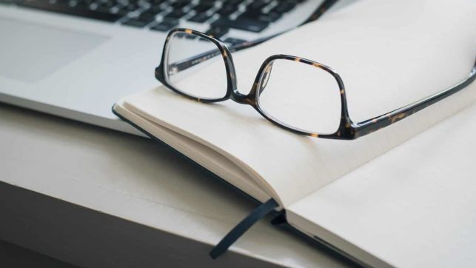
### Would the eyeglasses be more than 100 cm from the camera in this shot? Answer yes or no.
No

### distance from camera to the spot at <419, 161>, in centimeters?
Approximately 52 cm

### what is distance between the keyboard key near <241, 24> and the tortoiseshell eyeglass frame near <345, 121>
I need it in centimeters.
Approximately 22 cm

